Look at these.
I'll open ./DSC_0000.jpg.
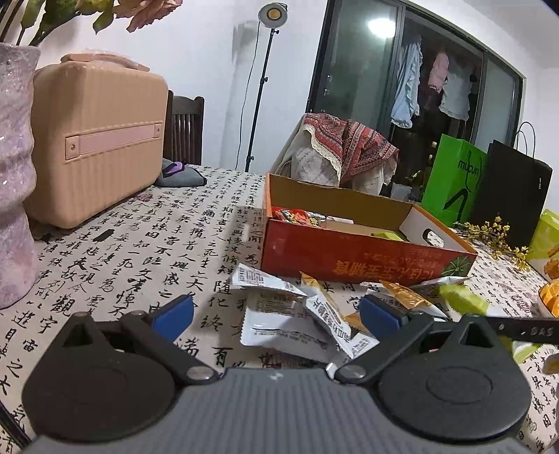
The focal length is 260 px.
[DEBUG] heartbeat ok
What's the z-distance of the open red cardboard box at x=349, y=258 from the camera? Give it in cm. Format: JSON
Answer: {"value_cm": 29.9}
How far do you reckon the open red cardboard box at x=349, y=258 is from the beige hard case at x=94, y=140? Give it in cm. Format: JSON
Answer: {"value_cm": 37.2}
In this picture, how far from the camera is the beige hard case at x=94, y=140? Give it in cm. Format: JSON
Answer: {"value_cm": 27.9}
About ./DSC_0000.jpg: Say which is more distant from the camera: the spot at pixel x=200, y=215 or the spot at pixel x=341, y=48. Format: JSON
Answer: {"value": "spot at pixel x=341, y=48"}
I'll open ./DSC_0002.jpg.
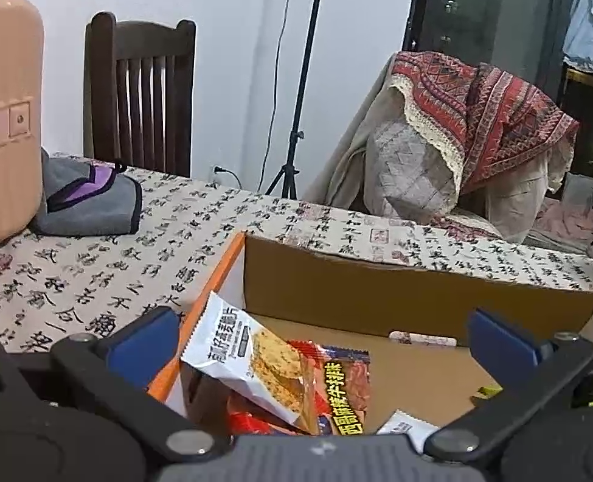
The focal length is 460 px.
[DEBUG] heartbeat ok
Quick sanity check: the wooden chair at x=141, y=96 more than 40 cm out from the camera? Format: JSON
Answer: {"value": true}
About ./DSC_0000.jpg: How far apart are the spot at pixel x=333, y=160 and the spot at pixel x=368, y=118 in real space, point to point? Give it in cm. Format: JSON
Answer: {"value_cm": 110.9}
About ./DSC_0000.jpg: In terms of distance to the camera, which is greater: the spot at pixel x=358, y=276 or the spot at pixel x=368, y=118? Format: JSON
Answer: {"value": "spot at pixel x=368, y=118"}
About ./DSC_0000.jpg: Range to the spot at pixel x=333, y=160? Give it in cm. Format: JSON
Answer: {"value_cm": 117.1}
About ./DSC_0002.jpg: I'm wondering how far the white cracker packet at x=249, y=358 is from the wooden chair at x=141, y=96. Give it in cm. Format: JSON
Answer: {"value_cm": 76.9}
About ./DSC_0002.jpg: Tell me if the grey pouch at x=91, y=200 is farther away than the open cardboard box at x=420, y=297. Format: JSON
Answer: {"value": true}
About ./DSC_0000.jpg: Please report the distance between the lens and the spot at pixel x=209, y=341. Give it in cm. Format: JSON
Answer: {"value_cm": 19.9}
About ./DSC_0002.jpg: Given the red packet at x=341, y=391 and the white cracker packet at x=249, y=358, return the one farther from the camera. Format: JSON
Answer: {"value": "red packet"}
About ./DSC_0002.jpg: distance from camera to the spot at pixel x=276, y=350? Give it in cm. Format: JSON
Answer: {"value_cm": 25.3}
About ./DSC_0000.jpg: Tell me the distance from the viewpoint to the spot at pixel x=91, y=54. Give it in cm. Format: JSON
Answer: {"value_cm": 22.5}
